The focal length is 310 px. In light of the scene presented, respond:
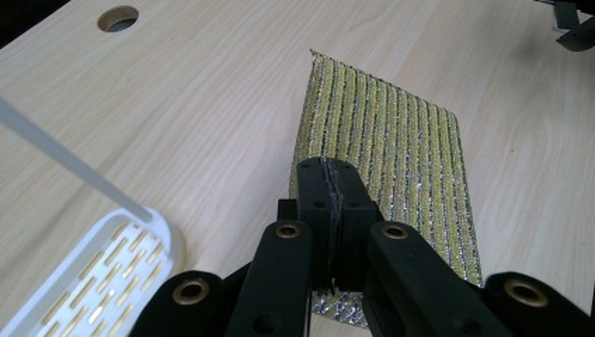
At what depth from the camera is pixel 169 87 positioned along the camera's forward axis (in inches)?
12.14

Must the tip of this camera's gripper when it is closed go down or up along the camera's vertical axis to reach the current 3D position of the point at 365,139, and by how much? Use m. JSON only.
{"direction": "up", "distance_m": 0.023}

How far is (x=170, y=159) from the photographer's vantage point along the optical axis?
268 millimetres

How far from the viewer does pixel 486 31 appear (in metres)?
0.328

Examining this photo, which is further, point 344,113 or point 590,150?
point 590,150

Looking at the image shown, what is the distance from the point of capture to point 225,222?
238mm

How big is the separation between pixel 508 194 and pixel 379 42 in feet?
0.639

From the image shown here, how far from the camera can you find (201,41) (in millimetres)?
339

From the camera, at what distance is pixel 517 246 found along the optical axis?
8.63 inches

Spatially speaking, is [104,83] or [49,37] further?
[49,37]

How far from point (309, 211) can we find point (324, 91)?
0.324ft

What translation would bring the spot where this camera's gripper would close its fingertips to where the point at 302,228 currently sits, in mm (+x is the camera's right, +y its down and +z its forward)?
(-8, 7, -38)

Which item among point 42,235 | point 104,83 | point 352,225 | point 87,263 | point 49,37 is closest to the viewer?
point 352,225

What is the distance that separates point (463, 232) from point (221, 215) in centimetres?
17.1

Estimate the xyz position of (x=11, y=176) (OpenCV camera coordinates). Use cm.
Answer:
(-25.3, 0.7, 26.8)

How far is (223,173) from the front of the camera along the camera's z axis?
0.259 m

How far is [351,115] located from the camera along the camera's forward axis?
0.164 m

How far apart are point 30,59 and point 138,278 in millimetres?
300

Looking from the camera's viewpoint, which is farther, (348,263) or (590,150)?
(590,150)

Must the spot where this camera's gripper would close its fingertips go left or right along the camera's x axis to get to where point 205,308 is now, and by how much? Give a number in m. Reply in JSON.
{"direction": "left", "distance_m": 0.026}

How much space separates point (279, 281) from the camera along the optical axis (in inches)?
2.28

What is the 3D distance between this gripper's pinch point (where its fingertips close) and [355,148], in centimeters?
4.8

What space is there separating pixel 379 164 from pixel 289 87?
17.4 cm

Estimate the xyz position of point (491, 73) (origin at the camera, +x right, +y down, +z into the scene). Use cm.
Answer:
(19.1, -9.4, 29.8)

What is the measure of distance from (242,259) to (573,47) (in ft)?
1.016

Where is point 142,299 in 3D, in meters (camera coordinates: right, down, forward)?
(-0.104, 0.088, 0.203)

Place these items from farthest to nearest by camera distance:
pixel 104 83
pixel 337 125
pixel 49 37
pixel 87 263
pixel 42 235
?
pixel 49 37 → pixel 104 83 → pixel 42 235 → pixel 87 263 → pixel 337 125
